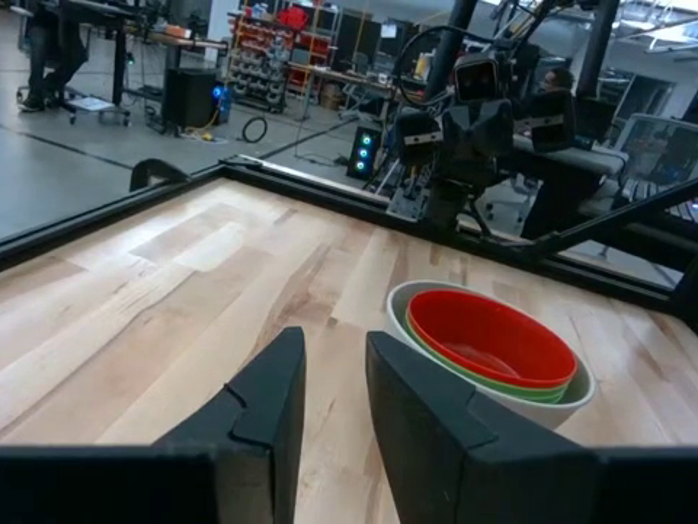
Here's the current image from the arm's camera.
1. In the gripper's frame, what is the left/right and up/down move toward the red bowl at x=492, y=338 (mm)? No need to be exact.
156 to the right, 135 down
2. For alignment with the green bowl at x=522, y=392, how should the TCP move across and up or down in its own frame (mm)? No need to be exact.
131 to the right, 116 down
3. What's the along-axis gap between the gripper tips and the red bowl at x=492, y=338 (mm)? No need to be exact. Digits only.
255
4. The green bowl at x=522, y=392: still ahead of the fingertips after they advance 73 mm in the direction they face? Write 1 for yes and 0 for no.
1
